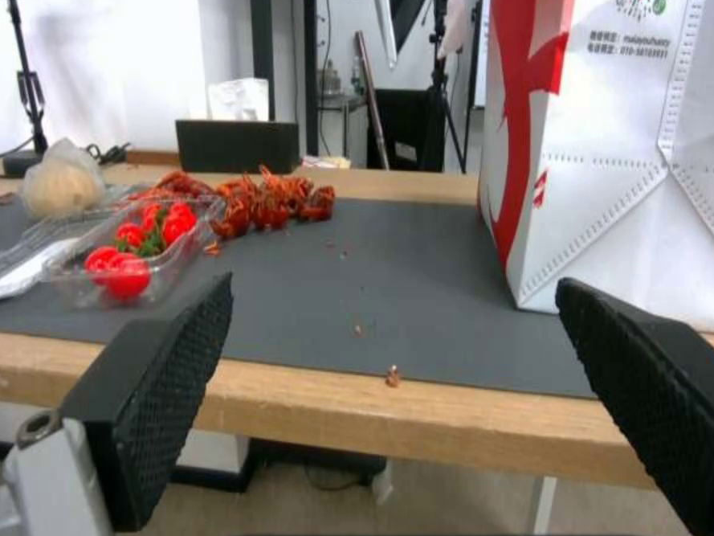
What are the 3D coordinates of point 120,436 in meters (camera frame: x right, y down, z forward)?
(-0.043, 0.023, 0.070)

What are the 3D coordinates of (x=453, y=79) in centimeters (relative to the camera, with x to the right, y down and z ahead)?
(63.4, -92.7, 255.5)

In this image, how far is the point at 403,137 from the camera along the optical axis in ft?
9.182

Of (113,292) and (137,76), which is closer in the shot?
(113,292)

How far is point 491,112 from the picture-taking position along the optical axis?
0.416 m

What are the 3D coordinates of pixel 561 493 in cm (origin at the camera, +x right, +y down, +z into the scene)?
(61.6, 50.8, 115.9)

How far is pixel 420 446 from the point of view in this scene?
227mm

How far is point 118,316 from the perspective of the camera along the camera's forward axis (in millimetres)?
324

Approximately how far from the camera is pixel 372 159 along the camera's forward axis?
2882 millimetres

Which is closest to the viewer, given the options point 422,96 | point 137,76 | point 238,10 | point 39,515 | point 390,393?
point 39,515

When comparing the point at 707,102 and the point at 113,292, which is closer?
the point at 707,102

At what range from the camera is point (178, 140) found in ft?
2.620

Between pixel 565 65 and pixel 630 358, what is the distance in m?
0.245

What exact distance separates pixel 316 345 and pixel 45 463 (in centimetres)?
22.6

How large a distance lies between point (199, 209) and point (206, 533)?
0.883 meters

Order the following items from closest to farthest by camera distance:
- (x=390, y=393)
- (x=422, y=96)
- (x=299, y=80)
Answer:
(x=390, y=393) < (x=299, y=80) < (x=422, y=96)

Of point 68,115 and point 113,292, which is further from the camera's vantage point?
point 68,115

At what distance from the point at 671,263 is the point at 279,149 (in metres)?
0.661

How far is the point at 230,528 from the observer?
3.619ft

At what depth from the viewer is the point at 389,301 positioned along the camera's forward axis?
0.344 m

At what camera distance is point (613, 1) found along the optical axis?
0.875 feet

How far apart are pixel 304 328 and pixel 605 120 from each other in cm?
25.4

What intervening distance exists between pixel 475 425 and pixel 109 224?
407mm
